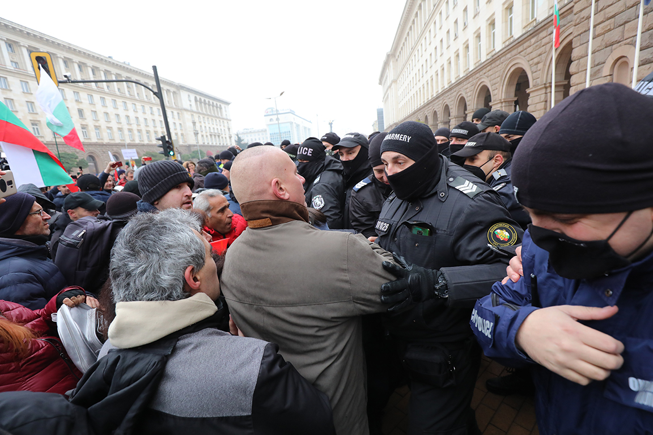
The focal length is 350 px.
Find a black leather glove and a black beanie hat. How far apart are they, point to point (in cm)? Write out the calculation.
Black leather glove: pixel (411, 285), depth: about 107.0 cm
Black beanie hat: pixel (409, 140), depth: about 139.1 cm
Gap in the image plane: about 51.4 cm
Depth gap = 139.1 - 107.0 = 32.1 cm
Distance = sqrt(gap in the image plane^2 + depth gap^2) = sqrt(51.4^2 + 32.1^2) = 60.6 cm
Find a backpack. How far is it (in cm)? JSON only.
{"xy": [86, 252], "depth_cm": 156.6}
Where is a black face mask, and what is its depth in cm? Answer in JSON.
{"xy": [416, 177], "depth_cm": 137.8}
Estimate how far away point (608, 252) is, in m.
0.707
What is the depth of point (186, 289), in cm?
101.4
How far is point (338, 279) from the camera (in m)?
1.002
